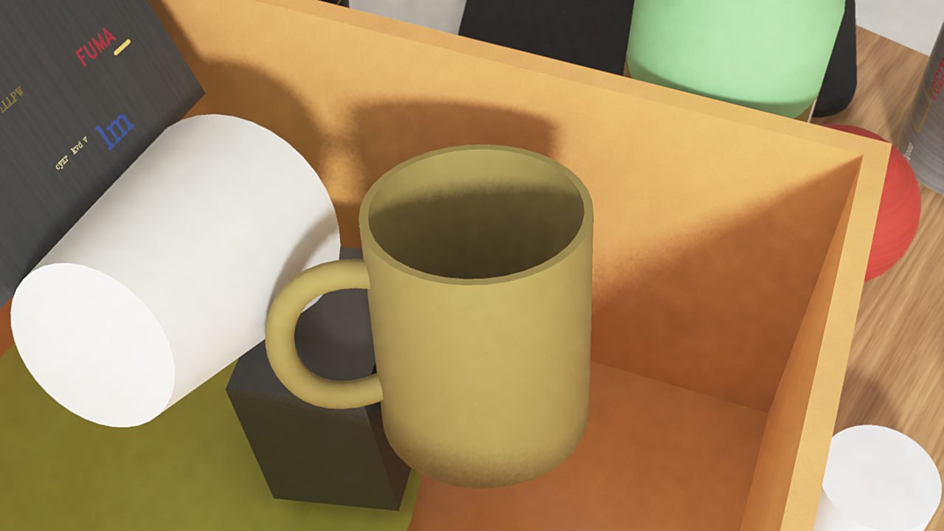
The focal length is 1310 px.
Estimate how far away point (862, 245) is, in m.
0.428
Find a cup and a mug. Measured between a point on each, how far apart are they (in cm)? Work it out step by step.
Cup: at (172, 270), depth: about 40.7 cm
Mug: at (462, 341), depth: about 41.6 cm
Difference across the image: about 9.3 cm
Depth difference = 41.6 - 40.7 = 0.9 cm
Total distance = sqrt(difference across the image^2 + depth difference^2) = sqrt(9.3^2 + 0.9^2) = 9.3 cm
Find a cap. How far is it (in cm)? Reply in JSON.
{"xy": [877, 483], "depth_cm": 53.5}
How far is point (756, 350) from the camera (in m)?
0.554
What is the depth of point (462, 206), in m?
0.473
